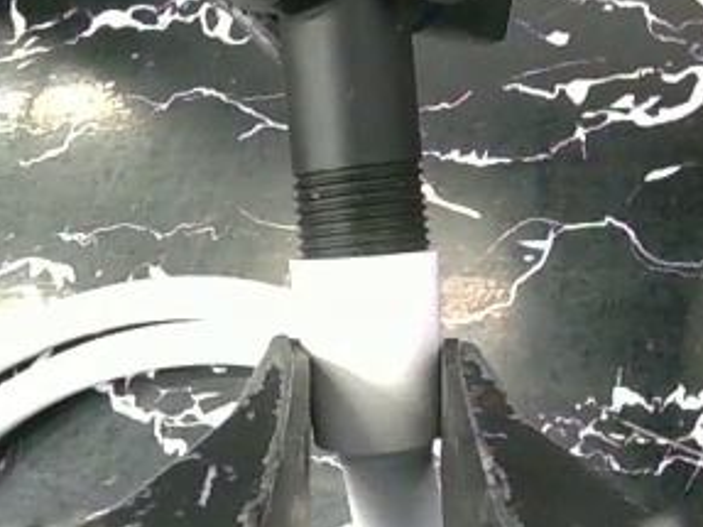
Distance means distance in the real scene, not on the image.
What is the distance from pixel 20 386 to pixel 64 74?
0.131 metres

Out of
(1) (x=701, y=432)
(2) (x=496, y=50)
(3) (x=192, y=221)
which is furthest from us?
(3) (x=192, y=221)

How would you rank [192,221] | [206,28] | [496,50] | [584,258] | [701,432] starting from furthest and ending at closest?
[206,28] > [192,221] > [496,50] > [584,258] > [701,432]

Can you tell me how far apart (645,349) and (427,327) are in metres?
0.143

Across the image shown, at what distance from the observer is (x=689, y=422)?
0.828 ft

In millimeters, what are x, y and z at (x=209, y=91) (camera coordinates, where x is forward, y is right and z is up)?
(356, -52, 63)

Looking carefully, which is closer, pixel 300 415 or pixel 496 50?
pixel 300 415

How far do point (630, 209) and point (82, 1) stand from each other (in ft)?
0.810

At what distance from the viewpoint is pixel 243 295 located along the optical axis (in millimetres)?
301

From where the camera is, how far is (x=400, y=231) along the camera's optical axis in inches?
5.43

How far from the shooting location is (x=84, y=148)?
0.371 m

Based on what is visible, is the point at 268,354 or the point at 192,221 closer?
the point at 268,354

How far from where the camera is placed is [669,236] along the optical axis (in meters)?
0.271

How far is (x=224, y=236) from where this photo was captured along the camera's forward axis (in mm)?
331

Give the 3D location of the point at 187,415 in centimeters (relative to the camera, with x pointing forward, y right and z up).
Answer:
(31.4, -5.2, -4.9)

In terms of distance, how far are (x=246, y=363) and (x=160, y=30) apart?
0.147 metres

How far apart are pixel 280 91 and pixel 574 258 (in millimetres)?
126

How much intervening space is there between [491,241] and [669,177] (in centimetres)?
5.6

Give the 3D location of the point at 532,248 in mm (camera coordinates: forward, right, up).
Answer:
(286, 54, 4)

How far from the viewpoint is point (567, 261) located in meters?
0.280

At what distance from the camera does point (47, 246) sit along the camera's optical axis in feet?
1.186

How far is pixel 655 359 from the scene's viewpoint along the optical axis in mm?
261

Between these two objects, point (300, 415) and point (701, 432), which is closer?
point (300, 415)
